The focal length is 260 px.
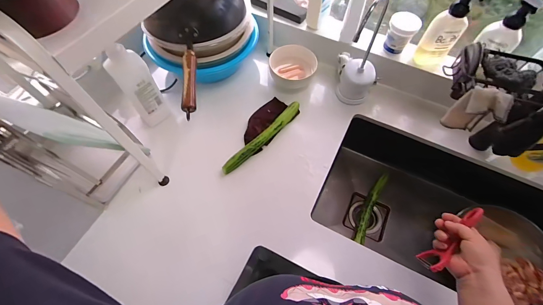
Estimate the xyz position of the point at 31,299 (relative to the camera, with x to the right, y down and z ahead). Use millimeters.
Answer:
(-146, 89, 158)

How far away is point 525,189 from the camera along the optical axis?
0.743m

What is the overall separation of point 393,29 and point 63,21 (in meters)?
0.736

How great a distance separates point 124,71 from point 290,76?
45.2 cm

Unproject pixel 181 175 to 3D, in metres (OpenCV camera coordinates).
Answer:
(-0.242, 0.062, 0.697)

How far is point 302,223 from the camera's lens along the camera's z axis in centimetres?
64.1

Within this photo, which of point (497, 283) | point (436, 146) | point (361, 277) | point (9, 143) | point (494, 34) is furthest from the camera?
point (436, 146)

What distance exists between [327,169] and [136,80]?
20.90 inches

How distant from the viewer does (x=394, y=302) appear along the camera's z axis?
1.017 feet

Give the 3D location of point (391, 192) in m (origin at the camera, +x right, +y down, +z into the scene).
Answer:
(0.497, 0.165, 1.077)

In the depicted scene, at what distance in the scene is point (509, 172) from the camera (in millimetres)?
738

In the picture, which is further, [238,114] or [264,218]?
[238,114]

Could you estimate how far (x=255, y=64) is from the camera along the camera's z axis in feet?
3.281

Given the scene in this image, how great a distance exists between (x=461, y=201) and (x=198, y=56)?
0.997 meters

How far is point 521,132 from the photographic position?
0.426 metres

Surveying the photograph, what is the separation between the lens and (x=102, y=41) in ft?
1.285

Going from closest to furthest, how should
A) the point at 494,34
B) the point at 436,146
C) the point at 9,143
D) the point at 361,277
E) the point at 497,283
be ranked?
the point at 497,283, the point at 9,143, the point at 361,277, the point at 494,34, the point at 436,146

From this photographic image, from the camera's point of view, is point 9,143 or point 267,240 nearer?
point 9,143

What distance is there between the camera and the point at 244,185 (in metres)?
0.692

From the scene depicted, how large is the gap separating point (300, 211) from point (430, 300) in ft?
1.062

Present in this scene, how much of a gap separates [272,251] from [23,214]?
60.9 cm

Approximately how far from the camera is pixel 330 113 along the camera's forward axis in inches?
32.54

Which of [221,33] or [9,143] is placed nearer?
[9,143]
